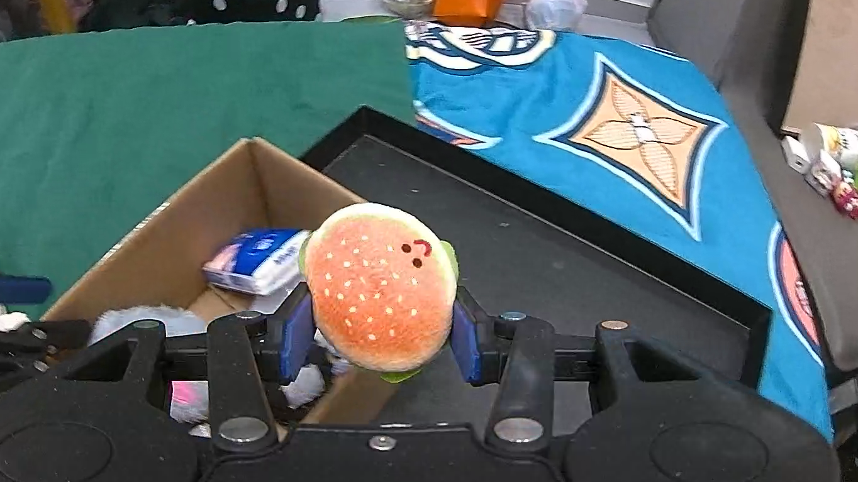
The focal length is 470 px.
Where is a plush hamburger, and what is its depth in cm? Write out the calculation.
Location: (379, 284)
Endpoints: (362, 367), (391, 207)
Span in the image = sqrt((391 - 362)^2 + (367 - 207)^2) = 163 px
True span ≈ 4.5 cm
Depth = focal length * true span / span in the image = 470 * 4.5 / 163 = 13.0 cm
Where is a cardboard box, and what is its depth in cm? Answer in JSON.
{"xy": [142, 262], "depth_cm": 25.8}
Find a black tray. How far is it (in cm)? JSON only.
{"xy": [590, 270], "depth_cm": 34.1}
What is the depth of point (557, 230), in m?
0.367
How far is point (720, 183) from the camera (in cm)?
39.4
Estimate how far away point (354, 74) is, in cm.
49.8
